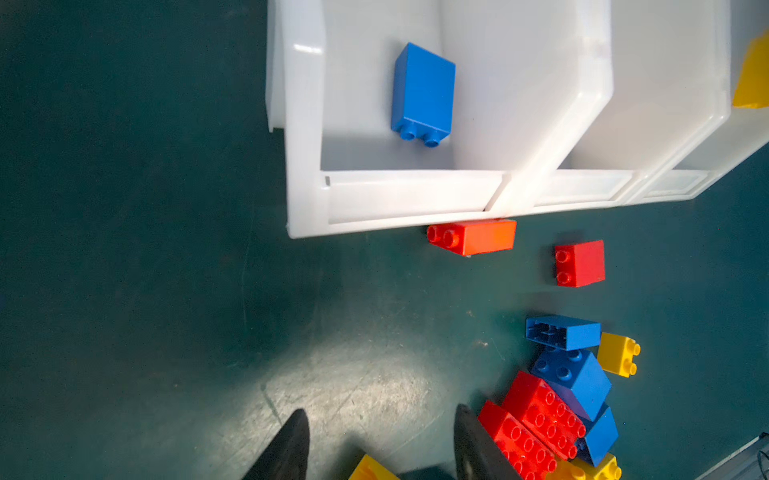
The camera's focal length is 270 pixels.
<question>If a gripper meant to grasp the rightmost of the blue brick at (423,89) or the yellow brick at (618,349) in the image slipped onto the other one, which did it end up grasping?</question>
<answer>the blue brick</answer>
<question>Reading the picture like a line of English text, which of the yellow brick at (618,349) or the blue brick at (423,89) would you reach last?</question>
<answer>the yellow brick</answer>
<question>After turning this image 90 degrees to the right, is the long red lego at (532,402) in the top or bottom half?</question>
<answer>bottom</answer>
